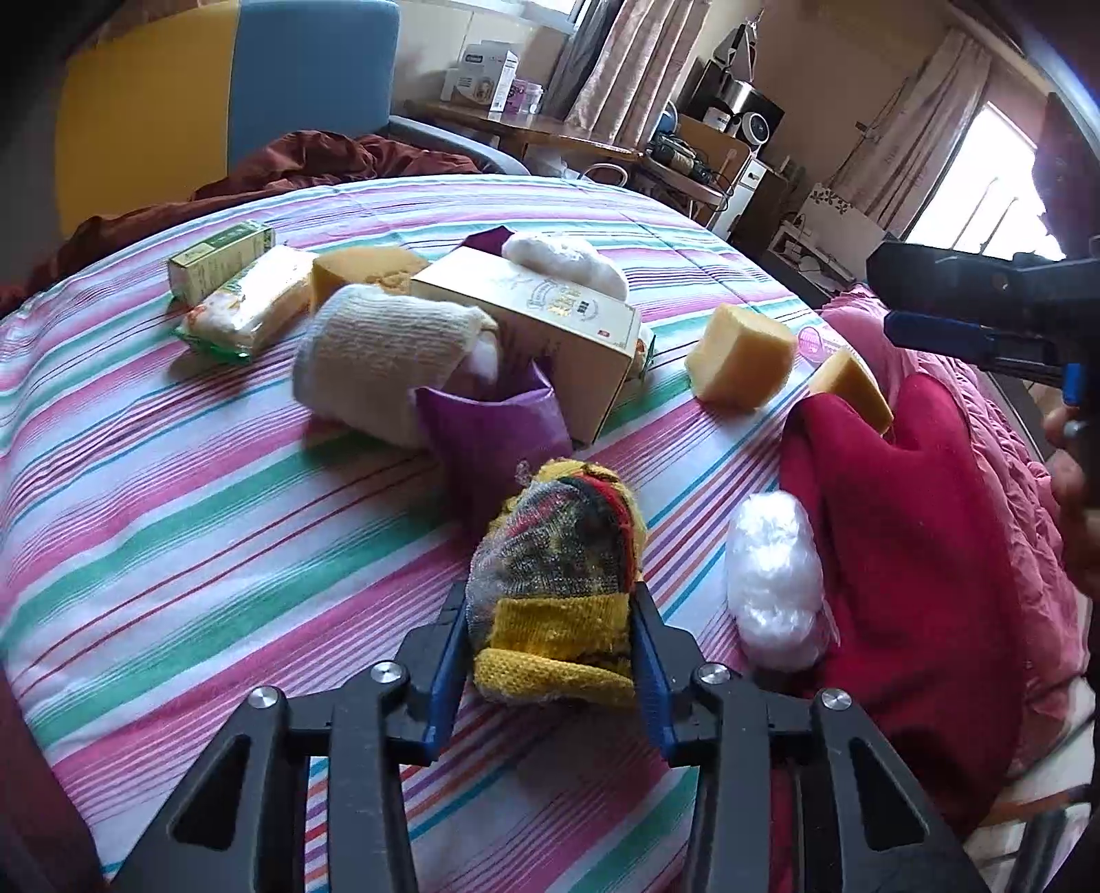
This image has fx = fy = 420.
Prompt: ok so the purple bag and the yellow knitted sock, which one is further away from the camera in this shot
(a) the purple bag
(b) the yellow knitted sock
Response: (a)

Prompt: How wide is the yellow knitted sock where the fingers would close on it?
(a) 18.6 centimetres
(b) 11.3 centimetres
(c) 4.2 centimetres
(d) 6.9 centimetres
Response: (c)

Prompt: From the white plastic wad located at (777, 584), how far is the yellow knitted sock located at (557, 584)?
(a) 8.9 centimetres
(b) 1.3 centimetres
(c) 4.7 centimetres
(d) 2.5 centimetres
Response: (a)

